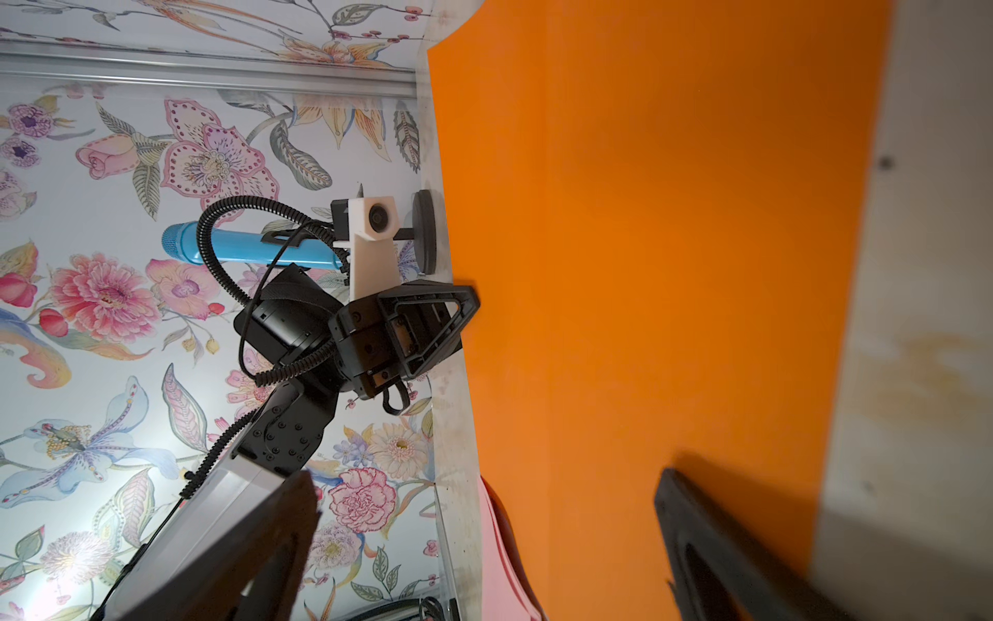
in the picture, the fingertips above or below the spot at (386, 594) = above
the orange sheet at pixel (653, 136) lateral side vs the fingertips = right
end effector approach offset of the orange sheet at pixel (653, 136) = 0.031m
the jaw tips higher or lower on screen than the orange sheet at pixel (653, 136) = lower
